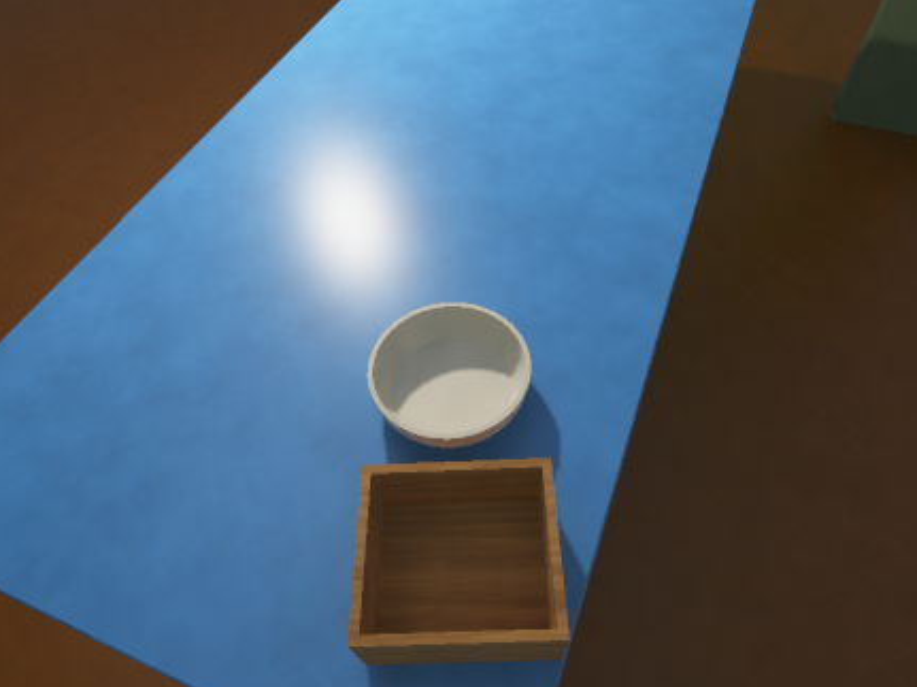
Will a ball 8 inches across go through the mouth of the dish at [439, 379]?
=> no
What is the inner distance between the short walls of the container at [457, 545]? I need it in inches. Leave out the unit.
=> 5
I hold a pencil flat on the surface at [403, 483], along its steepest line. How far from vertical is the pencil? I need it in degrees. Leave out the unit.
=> 0
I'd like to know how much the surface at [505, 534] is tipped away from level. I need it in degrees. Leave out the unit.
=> 0
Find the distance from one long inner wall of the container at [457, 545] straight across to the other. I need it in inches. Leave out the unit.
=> 4
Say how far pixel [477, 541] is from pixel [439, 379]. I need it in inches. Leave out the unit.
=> 6
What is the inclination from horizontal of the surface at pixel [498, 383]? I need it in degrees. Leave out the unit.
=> 0
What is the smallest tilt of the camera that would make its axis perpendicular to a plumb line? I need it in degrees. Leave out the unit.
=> 54
